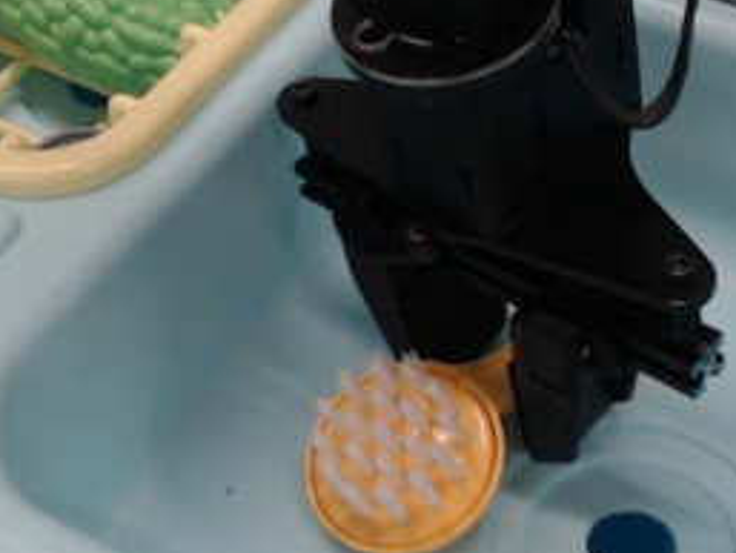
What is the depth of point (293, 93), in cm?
35.8
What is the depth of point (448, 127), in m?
0.305
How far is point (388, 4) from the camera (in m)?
0.291
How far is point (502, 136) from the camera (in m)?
0.306
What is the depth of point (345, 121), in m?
0.349
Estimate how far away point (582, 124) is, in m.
0.326
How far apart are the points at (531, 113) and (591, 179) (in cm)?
2.4
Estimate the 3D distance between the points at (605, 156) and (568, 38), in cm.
3.0
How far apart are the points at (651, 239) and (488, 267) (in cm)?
4.1
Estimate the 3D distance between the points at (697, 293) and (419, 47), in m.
0.065
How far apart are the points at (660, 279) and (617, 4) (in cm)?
5.1
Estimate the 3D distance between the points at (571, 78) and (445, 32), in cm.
3.6
